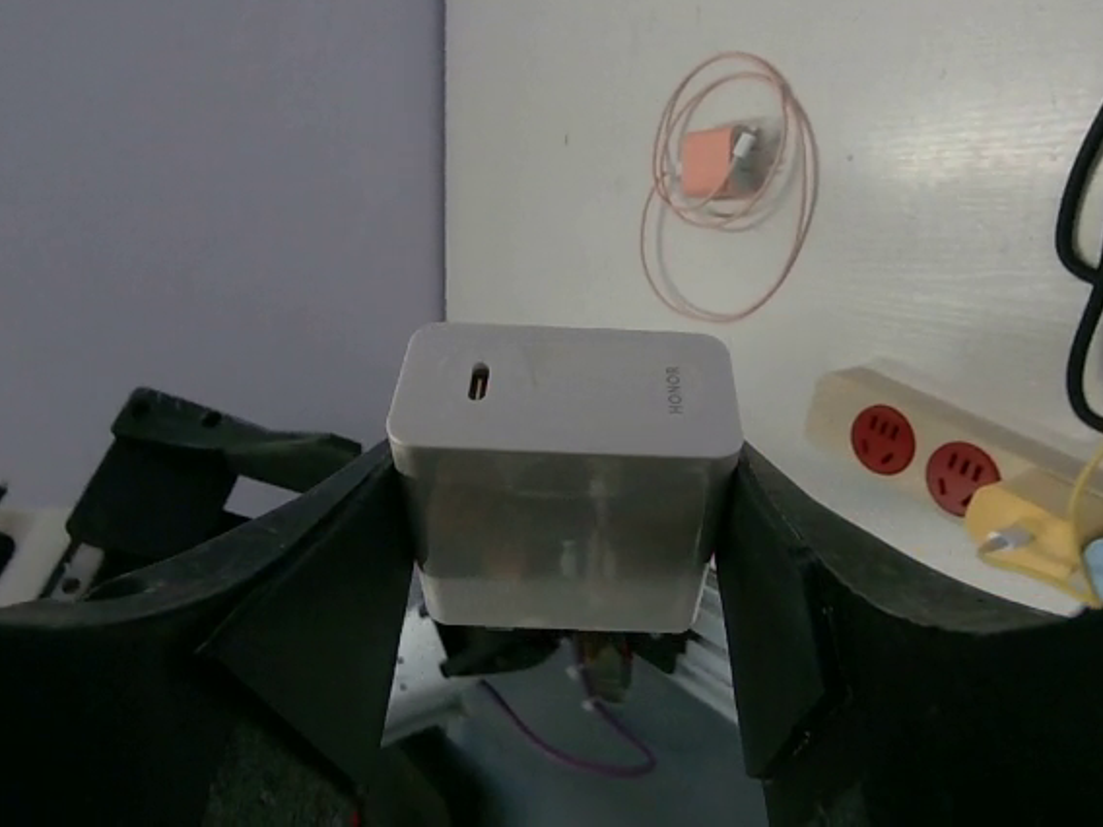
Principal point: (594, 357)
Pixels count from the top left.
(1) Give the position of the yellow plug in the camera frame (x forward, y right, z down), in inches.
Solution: (12.0, 6.7, 2.6)
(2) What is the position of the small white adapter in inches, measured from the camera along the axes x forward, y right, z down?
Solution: (4.5, -0.2, 0.6)
